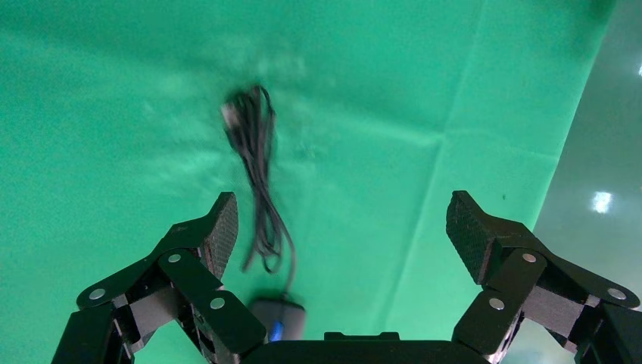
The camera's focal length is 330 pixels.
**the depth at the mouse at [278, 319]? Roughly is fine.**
That's 299 mm.

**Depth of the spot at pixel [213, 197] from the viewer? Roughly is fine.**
Roughly 259 mm from the viewpoint.

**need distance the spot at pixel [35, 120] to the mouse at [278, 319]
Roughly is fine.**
Looks like 236 mm.

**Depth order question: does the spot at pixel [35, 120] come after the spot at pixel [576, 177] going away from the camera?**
nope

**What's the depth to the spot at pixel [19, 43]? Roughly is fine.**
The depth is 200 mm.

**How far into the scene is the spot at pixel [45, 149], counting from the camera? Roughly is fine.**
It's about 218 mm away.

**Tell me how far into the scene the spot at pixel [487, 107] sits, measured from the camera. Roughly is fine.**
I'd estimate 311 mm.

